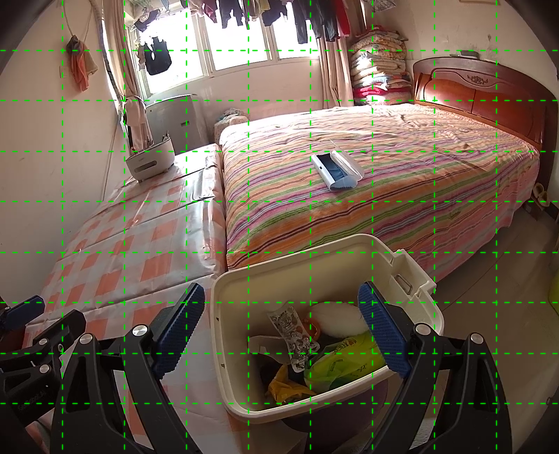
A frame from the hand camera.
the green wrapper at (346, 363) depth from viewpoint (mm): 220
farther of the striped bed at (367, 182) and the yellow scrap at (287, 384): striped bed
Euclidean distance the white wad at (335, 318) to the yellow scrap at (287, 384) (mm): 116
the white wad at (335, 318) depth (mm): 265
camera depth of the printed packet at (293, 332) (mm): 270
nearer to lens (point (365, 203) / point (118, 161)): point (365, 203)
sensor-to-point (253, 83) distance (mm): 2189
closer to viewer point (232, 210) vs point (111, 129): point (232, 210)
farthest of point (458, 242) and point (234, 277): point (458, 242)
